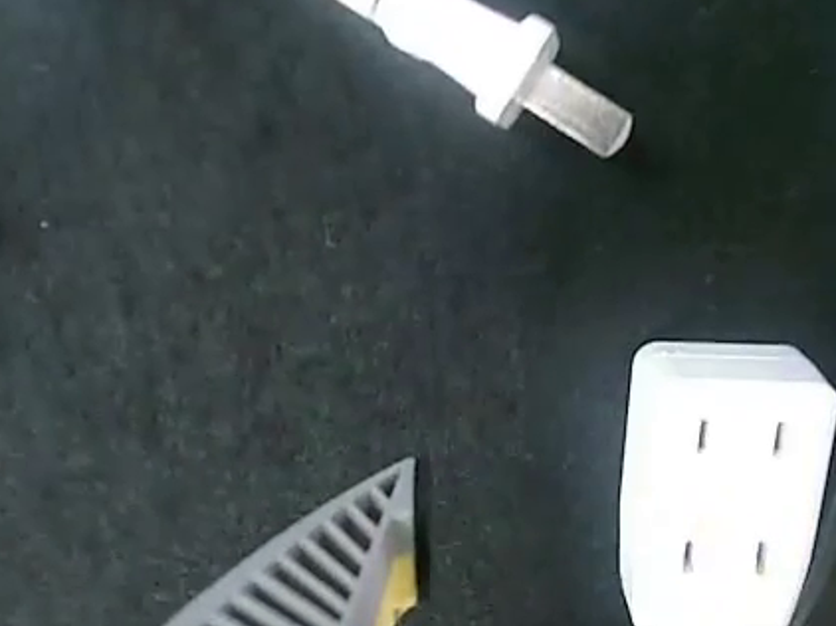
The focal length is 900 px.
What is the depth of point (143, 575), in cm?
17.2
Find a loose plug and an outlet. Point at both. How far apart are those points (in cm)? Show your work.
Loose plug: pixel (456, 42), depth: about 12.1 cm
Outlet: pixel (726, 486), depth: about 14.3 cm
Difference across the image: about 7.6 cm
Depth difference = 14.3 - 12.1 = 2.2 cm
Straight-line distance = sqrt(difference across the image^2 + depth difference^2) = sqrt(7.6^2 + 2.2^2) = 7.9 cm
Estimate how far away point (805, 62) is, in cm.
13.8
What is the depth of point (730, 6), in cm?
13.5
